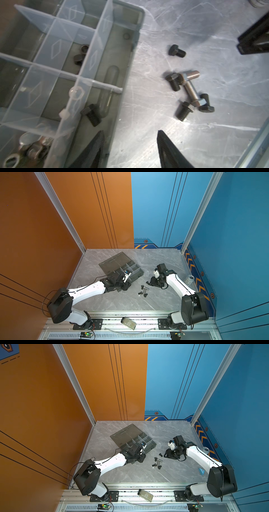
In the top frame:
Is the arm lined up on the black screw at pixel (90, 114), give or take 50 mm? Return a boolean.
false

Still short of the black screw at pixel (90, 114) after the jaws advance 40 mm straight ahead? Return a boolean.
true

